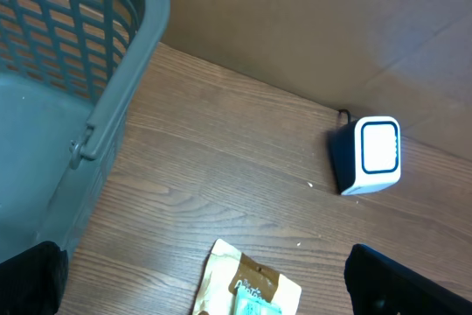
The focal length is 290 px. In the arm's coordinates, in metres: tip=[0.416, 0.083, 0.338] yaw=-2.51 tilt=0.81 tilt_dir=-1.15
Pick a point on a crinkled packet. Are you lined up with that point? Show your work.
Crinkled packet: at (232, 271)
Where the gripper would land, going straight down: (147, 255)
Gap right in the image ≈ 0.122 m
Gap up in the image ≈ -0.021 m
Image right, in the arm's axes = (cos(yaw), sin(yaw)) = (cos(-2.51), sin(-2.51)) = (-0.807, -0.590)
Image up, in the arm's axes = (-sin(yaw), cos(yaw)) = (0.590, -0.807)
Move = gap right × image right + gap up × image up = 0.122 × (-0.807, -0.590) + (-0.021) × (0.590, -0.807) = (-0.111, -0.055) m
Goal = tip + move = (0.416, 0.083) + (-0.111, -0.055) = (0.305, 0.028) m
Length of the move = √((-0.111)² + (-0.055)²) = 0.124 m
Lined up (within 0.02 m)? 0.124 ≥ 0.02, so no
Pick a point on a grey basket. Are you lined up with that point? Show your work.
Grey basket: at (32, 65)
Where the gripper would land, going straight down: (147, 255)
Gap right in the image ≈ -0.177 m
Gap up in the image ≈ 0.246 m
Image right, in the arm's axes = (cos(yaw), sin(yaw)) = (cos(-2.51), sin(-2.51)) = (-0.807, -0.590)
Image up, in the arm's axes = (-sin(yaw), cos(yaw)) = (0.590, -0.807)
Move = gap right × image right + gap up × image up = -0.177 × (-0.807, -0.590) + 0.246 × (0.590, -0.807) = (0.288, -0.094) m
Goal = tip + move = (0.416, 0.083) + (0.288, -0.094) = (0.704, -0.011) m
Length of the move = √(0.288² + (-0.094)²) = 0.303 m
Lined up (within 0.02 m)? 0.303 ≥ 0.02, so no
